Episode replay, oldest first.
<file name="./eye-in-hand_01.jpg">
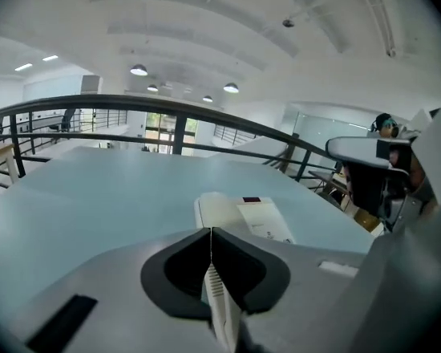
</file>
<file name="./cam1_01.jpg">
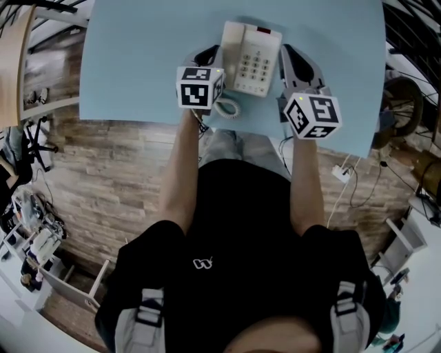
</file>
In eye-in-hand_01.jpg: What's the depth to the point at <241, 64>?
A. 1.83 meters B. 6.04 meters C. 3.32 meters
C. 3.32 meters
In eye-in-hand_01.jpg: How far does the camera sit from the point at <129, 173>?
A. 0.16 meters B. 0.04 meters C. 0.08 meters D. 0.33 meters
D. 0.33 meters
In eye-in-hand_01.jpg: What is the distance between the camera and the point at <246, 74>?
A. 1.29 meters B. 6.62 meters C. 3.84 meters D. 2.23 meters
C. 3.84 meters
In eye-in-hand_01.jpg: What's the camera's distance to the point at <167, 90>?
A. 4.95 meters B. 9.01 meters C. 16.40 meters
A. 4.95 meters
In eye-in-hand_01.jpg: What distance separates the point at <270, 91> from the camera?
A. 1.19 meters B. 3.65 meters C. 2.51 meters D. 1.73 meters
B. 3.65 meters
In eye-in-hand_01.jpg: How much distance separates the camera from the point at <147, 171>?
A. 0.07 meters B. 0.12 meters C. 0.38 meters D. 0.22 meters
C. 0.38 meters
